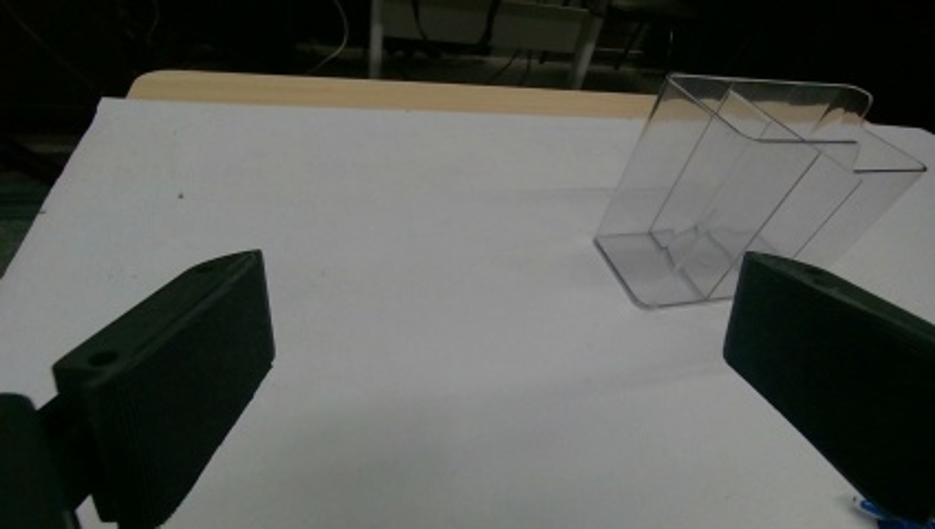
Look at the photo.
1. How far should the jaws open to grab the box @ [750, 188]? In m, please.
~0.112 m
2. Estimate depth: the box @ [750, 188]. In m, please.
~0.232 m
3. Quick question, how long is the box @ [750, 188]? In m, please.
~0.165 m
